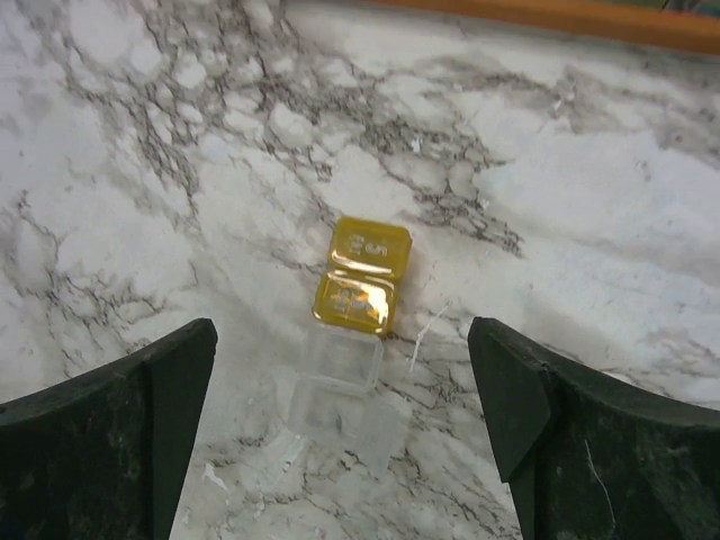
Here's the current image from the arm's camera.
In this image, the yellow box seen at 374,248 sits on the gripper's right.
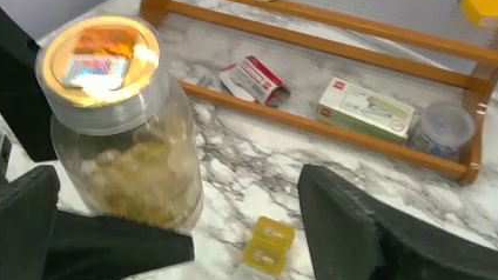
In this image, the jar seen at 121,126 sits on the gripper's left.
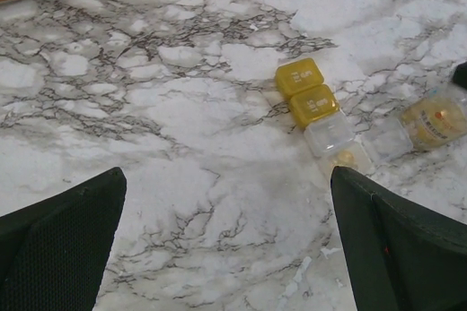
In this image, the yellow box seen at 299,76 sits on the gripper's right.
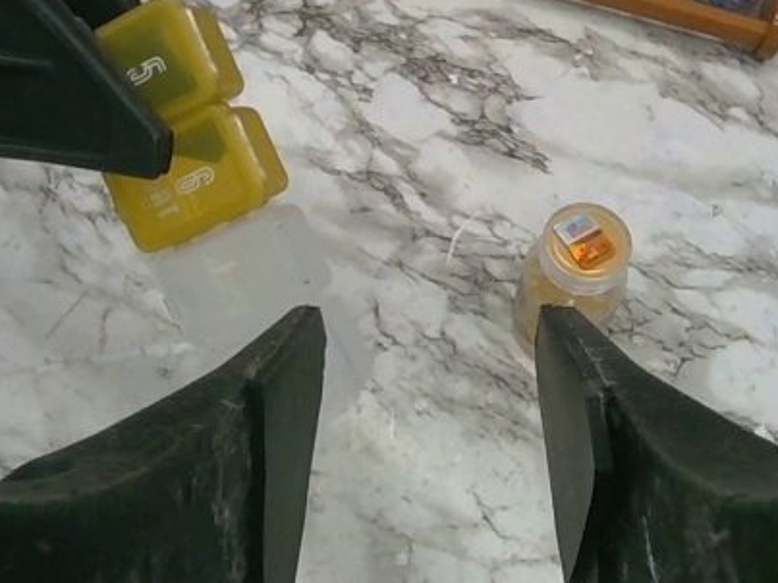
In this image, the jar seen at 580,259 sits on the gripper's right.
